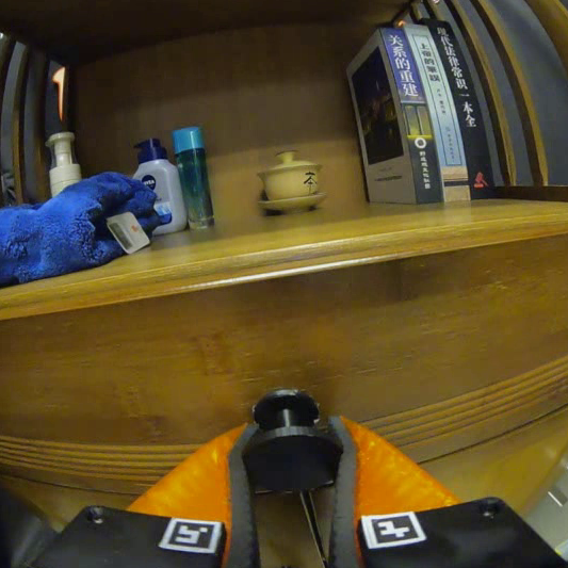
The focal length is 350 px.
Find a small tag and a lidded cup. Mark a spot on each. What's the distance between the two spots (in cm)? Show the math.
Small tag: at (128, 231), depth ≈ 25.1 cm
Lidded cup: at (289, 179), depth ≈ 40.0 cm
Offset across the image ≈ 16.0 cm
Depth offset = 40.0 - 25.1 = 14.9 cm
Distance = sqrt(offset across the image^2 + depth offset^2) = sqrt(16.0^2 + 14.9^2) = 21.9 cm
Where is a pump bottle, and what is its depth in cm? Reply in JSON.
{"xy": [63, 163], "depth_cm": 35.8}
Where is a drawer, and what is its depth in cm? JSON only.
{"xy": [197, 360], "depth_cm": 14.1}
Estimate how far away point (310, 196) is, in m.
0.414
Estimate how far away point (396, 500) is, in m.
0.080
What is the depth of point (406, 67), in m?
0.285
